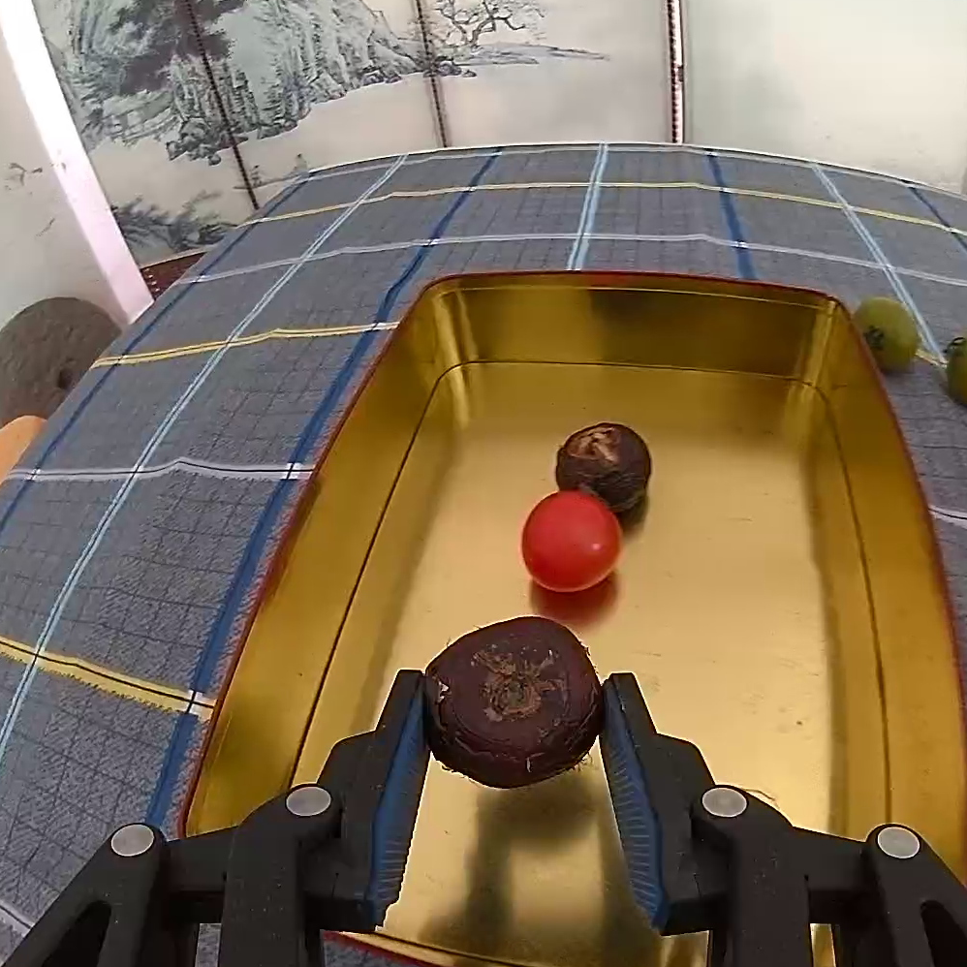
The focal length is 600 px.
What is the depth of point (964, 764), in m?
0.095
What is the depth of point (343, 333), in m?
0.309
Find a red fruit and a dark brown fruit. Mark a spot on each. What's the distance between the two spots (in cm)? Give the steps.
Red fruit: at (571, 539), depth ≈ 17.4 cm
Dark brown fruit: at (512, 692), depth ≈ 10.6 cm
Difference across the image ≈ 3.2 cm
Depth difference = 17.4 − 10.6 = 6.8 cm
Straight-line distance = √(difference across the image² + depth difference²) = √(3.2² + 6.8²) = 7.5 cm
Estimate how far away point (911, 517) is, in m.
0.144
